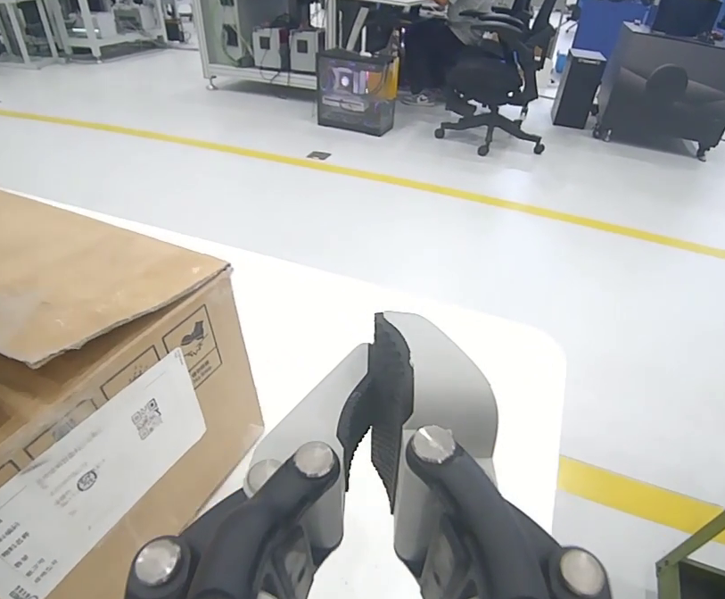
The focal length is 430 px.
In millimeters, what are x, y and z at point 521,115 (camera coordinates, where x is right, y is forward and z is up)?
(1070, 2990, 1253)

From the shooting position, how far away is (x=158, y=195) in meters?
2.099

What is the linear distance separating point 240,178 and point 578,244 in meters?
1.660

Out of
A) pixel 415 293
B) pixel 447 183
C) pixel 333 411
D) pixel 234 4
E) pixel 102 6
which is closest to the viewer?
pixel 333 411

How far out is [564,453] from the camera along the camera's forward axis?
40.45 inches

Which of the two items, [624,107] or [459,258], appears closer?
[459,258]

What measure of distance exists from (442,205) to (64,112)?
9.111 ft

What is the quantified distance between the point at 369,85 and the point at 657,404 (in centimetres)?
238.1

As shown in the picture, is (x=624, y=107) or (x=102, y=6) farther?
(x=102, y=6)

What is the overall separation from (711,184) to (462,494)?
3.191 meters

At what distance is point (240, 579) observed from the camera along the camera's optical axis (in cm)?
6.0

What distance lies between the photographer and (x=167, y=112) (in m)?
3.080

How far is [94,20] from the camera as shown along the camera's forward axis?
4208 millimetres

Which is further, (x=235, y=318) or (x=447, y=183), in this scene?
(x=447, y=183)

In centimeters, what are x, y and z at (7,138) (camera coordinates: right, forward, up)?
(-217.7, 269.6, 98.4)

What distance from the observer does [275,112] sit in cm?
311.1

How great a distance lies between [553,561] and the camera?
64 mm

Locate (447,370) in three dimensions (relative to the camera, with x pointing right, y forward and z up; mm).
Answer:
(20, 104, -18)

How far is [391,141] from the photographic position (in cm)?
271.5

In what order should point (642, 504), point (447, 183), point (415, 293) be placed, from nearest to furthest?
point (642, 504) → point (415, 293) → point (447, 183)

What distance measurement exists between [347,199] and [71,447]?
198.6 centimetres

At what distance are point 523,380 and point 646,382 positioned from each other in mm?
1098

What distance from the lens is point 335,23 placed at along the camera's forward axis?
2929 mm
